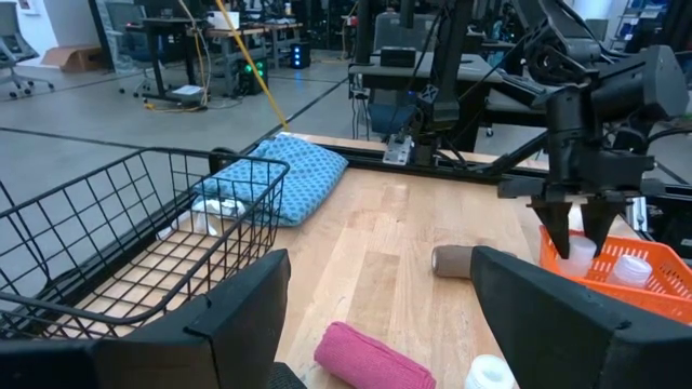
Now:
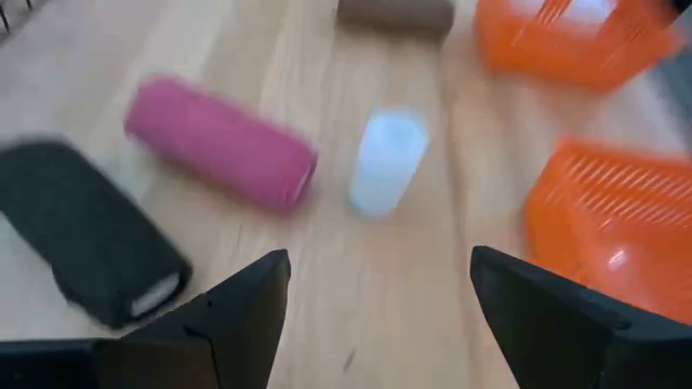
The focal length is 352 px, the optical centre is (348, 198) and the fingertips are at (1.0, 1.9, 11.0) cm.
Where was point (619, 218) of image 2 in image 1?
out of view
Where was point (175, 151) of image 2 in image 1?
[344, 376]
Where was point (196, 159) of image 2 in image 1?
[357, 382]
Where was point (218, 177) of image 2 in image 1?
out of view
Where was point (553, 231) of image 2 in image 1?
out of view
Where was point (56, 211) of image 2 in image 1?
out of view
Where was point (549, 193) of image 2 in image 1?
out of view
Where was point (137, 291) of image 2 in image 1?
out of view
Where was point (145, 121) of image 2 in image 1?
[327, 356]
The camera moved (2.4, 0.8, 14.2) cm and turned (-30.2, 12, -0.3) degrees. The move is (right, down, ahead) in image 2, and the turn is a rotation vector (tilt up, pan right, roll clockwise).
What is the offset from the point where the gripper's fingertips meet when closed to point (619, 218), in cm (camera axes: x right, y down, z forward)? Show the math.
In image 1: out of view, so can't triangulate
Depth ≈ 24.4 cm
Right of the camera ≈ 19.0 cm
Down from the camera ≈ 1.4 cm
Offset = (right, down, depth) − fingertips = (19.0, 1.4, 24.4) − (1.0, 1.9, 11.0) = (18.0, -0.5, 13.4) cm
Would closing now pinch that exact spot? no
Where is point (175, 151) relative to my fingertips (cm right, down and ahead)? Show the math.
In image 1: (344, 376)
Lens distortion: small
Corrected for the turn = (344, 376) rotated by (30.2, -12, 0.3) degrees = (271, 178)
Disparity in x = 271 − 175 = 96 px
Pixels from centre = 271 − 348 = -77 px
Depth = (focal length × move right − pixels from centre × move ahead) / disparity = (352 × 2.4 − (-77) × 14.2) / 96 = (844.8 − (-1093.4)) / 96 = 1938.2 / 96 = 20.2 cm
Right of the camera = (x − centre x) × depth / focal length = (175 − 348) × 20.2 / 352 = -9.9 cm
Down from the camera = (y − centre y) × depth / focal length = (151 − 198) × 20.2 / 352 = -2.7 cm
Offset = (right, down, depth) − fingertips = (-9.9, -2.7, 20.2) − (1.0, 1.9, 11.0) = (-10.9, -4.6, 9.2) cm
Would closing now pinch that exact spot? no
